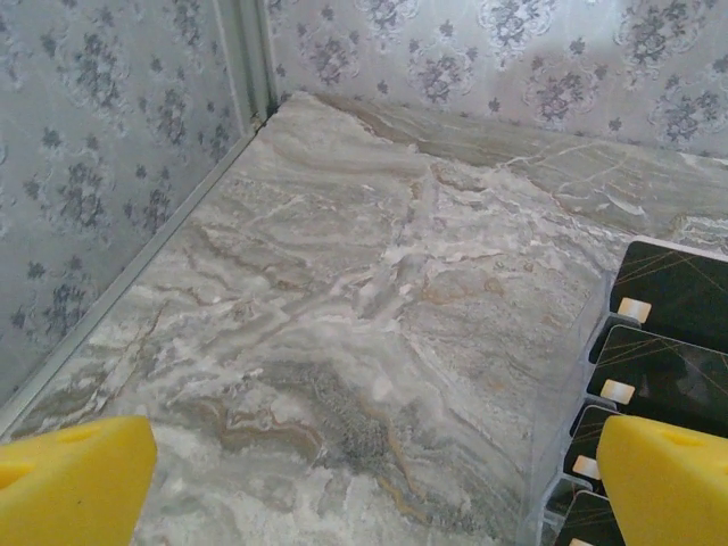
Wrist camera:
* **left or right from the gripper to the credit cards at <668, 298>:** right
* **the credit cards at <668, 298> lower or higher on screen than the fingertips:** higher
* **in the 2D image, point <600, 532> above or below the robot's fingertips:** below
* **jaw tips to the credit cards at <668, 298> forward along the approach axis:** 0.087 metres
